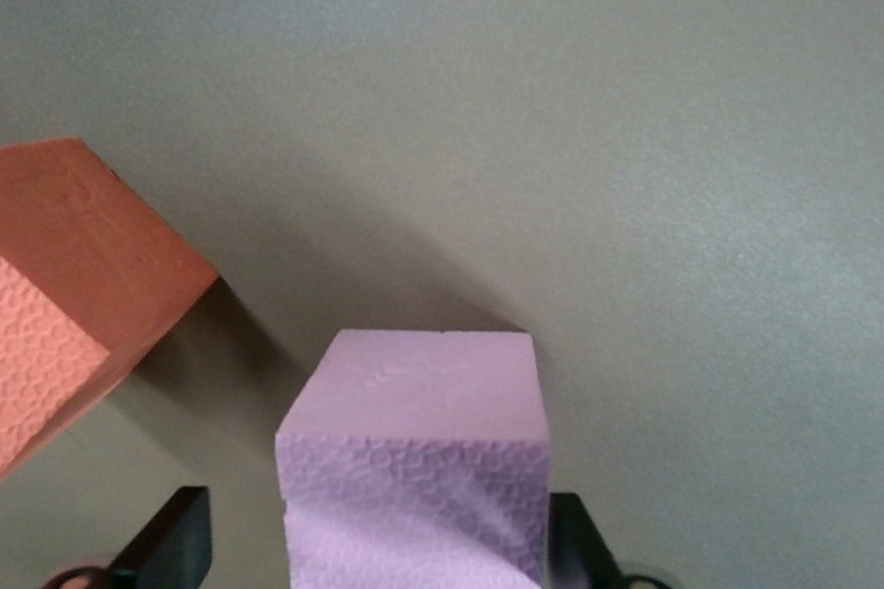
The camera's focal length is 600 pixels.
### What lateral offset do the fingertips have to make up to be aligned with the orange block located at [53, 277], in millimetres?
Left: 72 millimetres.

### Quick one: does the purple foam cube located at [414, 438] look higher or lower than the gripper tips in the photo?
Higher.

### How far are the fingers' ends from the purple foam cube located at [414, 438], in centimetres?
5.0 centimetres.

